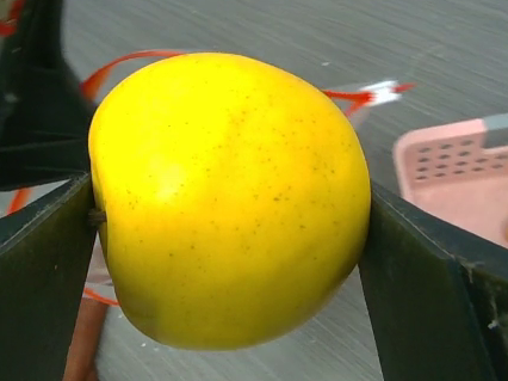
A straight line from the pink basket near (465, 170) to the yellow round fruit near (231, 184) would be 33.0 centimeters long.
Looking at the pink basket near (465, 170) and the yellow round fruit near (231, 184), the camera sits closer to the yellow round fruit.
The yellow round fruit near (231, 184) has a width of 6.6 centimeters.
